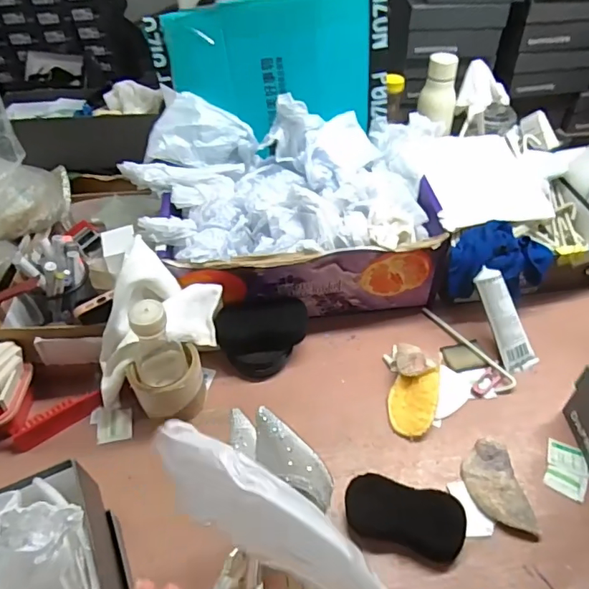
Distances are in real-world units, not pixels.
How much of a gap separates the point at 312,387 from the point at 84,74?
2.43m

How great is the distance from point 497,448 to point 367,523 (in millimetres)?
179

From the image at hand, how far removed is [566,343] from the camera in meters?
0.72

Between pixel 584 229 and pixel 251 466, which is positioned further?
pixel 584 229

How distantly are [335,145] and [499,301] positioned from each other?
34.7 cm

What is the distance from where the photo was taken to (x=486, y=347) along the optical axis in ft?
2.31

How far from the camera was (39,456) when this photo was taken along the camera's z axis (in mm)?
653

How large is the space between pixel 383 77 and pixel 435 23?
0.724ft

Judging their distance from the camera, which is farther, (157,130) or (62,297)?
(157,130)

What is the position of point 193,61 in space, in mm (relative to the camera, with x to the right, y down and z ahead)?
(-154, -355, 761)

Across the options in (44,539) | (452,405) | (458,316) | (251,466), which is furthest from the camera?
(458,316)

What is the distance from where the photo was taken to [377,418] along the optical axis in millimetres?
648

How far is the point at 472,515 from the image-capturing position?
0.56 m

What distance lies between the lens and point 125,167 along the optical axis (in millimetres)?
737

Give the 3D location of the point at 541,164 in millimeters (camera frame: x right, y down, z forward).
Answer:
(420, -221, 848)

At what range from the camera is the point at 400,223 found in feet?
2.26

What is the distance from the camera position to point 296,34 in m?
0.74

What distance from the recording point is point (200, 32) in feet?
2.40

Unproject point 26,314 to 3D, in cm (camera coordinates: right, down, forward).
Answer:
(-38.7, 3.0, 72.0)

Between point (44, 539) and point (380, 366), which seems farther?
point (380, 366)

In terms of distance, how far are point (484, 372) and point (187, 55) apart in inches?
25.04

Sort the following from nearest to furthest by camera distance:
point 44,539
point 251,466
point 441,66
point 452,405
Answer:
point 251,466, point 44,539, point 452,405, point 441,66
